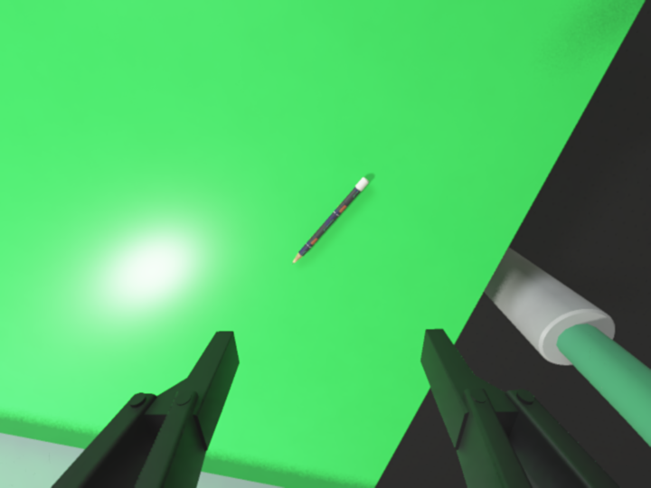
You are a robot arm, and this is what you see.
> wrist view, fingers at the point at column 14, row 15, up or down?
up
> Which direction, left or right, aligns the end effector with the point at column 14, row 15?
left
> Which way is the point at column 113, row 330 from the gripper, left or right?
left
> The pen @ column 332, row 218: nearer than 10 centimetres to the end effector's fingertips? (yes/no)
no
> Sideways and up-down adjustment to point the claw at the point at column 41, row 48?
left 27.9 centimetres; up 15.8 centimetres
